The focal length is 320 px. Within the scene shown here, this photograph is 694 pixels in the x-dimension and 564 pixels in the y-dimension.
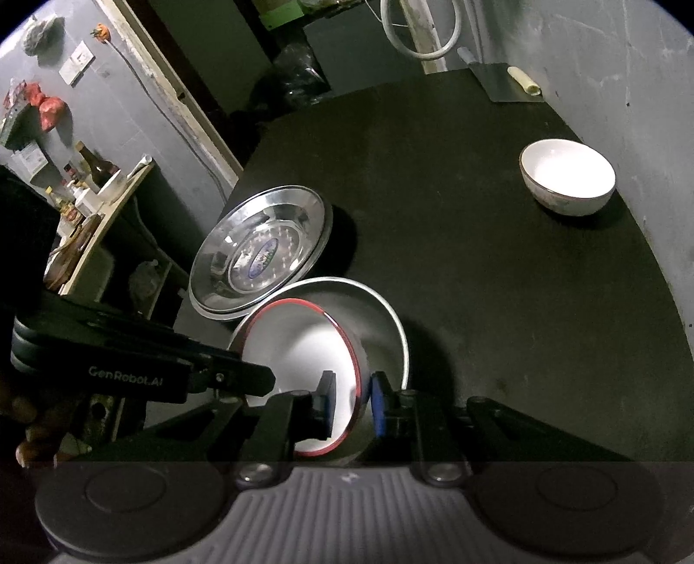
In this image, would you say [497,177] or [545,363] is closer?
[545,363]

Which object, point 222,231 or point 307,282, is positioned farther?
point 222,231

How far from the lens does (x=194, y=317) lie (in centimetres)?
32.6

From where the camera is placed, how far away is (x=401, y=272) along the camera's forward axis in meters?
0.26

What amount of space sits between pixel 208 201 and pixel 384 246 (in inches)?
41.19

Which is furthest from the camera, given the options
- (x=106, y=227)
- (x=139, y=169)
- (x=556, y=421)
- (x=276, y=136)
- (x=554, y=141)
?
(x=139, y=169)

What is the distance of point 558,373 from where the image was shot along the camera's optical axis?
0.17m

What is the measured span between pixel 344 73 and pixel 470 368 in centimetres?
121.3

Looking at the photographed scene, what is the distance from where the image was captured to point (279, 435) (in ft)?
0.24

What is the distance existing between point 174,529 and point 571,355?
218mm

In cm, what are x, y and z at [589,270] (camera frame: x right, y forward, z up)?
(18.0, 19.4, 2.4)

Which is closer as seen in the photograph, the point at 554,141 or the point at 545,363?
the point at 545,363

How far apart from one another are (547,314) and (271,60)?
219.6 cm

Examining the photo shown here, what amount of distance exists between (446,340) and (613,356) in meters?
0.12

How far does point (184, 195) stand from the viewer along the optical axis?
3.477 feet

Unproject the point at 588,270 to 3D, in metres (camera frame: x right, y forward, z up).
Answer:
(0.179, 0.195, 0.024)

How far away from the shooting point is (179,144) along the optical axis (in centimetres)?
87.4

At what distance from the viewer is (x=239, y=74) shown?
4.797 feet

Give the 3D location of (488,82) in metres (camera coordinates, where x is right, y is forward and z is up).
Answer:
(0.214, 0.385, 0.344)

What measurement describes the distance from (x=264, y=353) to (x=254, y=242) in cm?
19.0

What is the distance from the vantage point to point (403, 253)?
267mm

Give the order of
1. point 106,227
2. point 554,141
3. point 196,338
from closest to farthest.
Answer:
point 554,141, point 196,338, point 106,227

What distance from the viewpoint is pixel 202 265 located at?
326mm
